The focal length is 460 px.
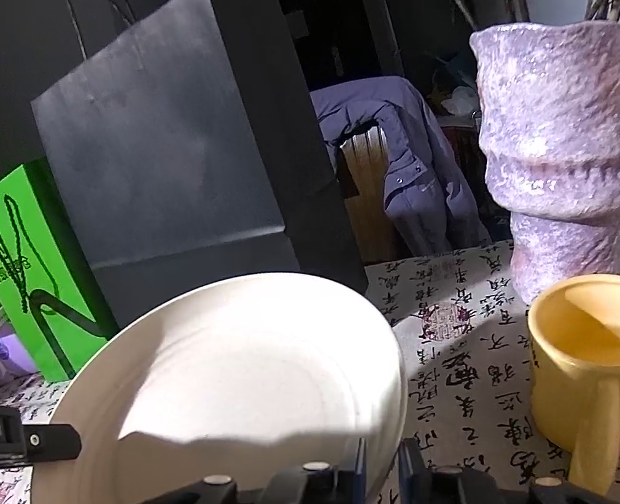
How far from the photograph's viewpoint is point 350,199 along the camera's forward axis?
1132 mm

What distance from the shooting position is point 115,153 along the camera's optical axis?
1.262ft

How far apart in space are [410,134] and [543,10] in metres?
0.857

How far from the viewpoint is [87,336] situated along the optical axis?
0.507m

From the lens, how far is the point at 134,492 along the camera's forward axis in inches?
7.13

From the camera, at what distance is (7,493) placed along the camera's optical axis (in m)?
0.372

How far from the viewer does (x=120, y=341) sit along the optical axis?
243mm

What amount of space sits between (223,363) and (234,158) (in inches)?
6.65

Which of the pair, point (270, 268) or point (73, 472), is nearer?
point (73, 472)

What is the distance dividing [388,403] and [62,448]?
156mm

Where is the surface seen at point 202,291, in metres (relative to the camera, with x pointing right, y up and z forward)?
(-0.061, -0.021, 0.256)

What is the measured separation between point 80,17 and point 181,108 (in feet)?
9.238

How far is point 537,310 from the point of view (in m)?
0.251

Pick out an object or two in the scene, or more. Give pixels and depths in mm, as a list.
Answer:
- purple vase (560,156): 285 mm

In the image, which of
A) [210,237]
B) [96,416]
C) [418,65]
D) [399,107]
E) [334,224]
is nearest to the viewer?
[96,416]

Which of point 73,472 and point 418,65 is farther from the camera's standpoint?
point 418,65

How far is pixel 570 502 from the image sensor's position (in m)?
0.065

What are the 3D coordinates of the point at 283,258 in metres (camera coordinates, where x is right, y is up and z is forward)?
(-0.021, -0.005, 0.363)
